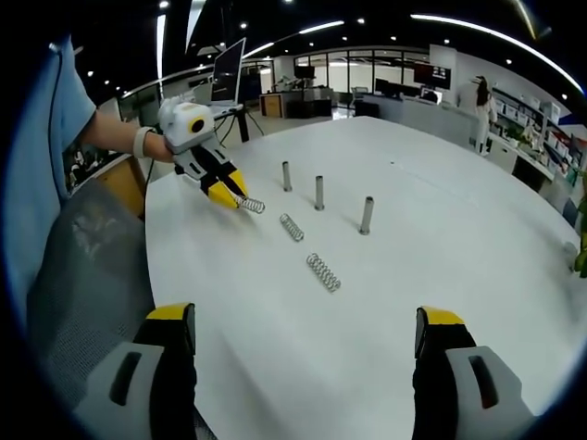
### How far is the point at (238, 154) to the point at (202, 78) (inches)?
241.6

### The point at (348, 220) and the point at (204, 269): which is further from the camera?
point at (348, 220)

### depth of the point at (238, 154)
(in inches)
23.3

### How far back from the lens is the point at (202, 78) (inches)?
170.7

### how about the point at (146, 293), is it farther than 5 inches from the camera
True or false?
True.

